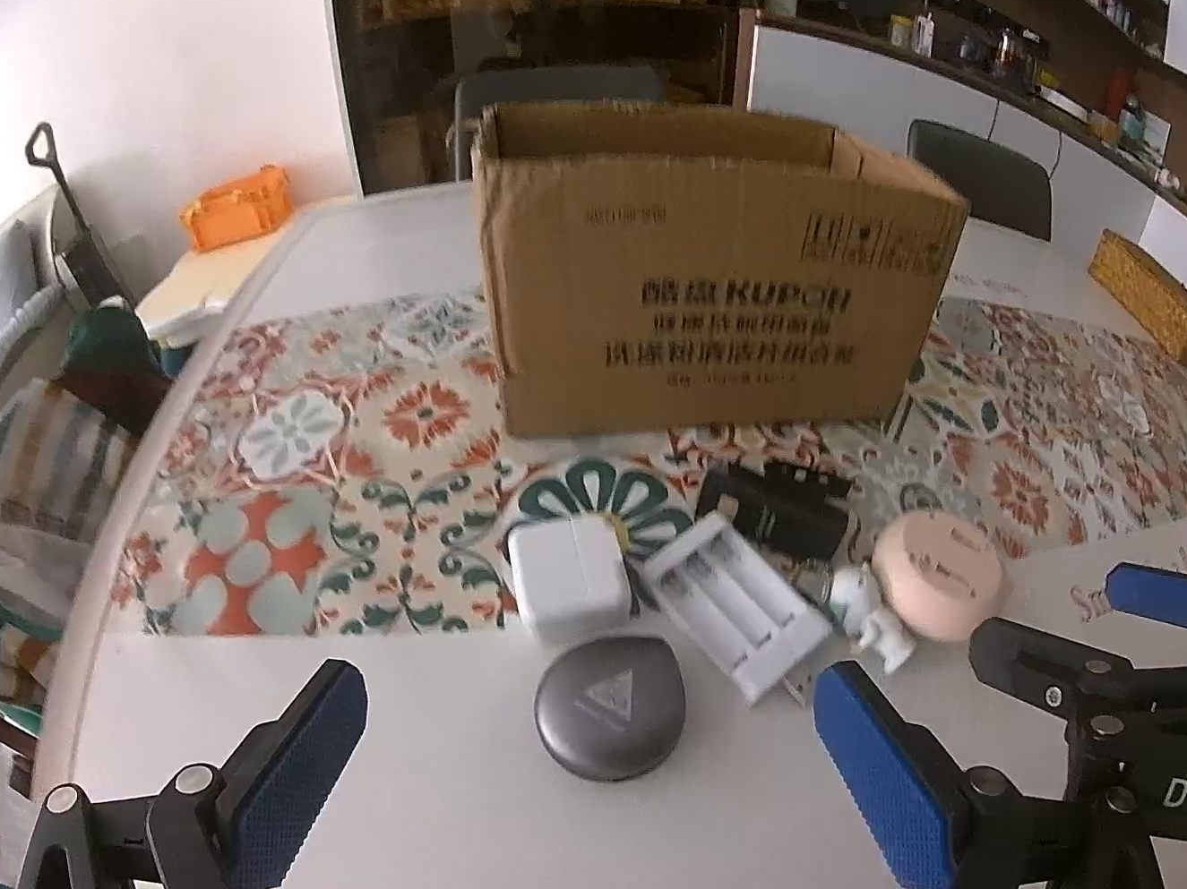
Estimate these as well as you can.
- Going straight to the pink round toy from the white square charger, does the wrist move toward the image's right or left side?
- right
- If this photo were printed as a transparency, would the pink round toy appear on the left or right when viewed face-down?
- left
